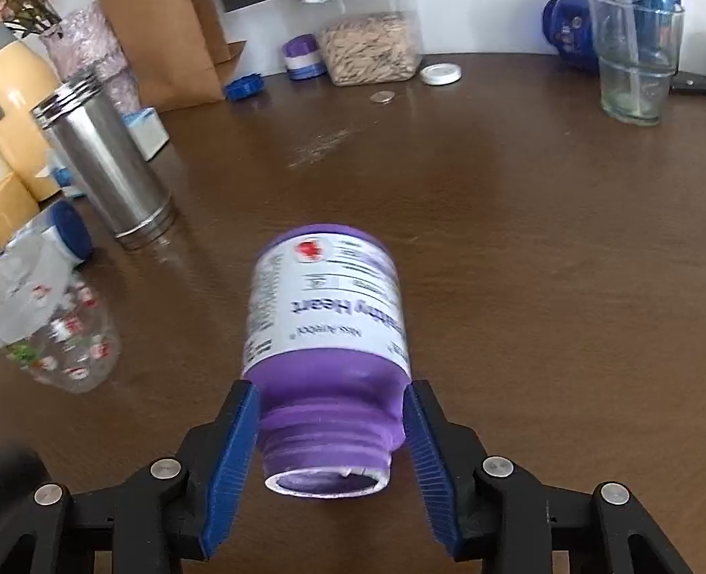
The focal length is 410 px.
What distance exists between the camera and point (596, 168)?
0.236 meters

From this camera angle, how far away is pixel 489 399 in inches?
6.32

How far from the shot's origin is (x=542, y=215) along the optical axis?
22.1 cm

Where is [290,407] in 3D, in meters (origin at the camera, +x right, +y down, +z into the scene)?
(-0.017, 0.034, 0.111)

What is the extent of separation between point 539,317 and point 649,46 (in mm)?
262

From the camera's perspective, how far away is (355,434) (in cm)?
11.1

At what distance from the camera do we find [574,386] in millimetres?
152

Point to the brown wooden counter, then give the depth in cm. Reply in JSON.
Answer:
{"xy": [571, 244], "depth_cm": 20.1}

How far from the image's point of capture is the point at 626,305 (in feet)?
0.551

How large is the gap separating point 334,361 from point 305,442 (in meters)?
0.025

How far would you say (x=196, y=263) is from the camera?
27.2 centimetres

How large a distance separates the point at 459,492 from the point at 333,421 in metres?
0.047

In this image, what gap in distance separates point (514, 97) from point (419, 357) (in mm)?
269

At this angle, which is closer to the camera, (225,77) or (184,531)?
(184,531)

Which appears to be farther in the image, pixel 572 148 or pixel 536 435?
pixel 572 148

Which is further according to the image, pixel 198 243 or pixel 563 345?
pixel 198 243

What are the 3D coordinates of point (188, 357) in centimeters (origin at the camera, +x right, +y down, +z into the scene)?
(-9.3, 4.0, 21.7)

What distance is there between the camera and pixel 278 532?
0.143 metres
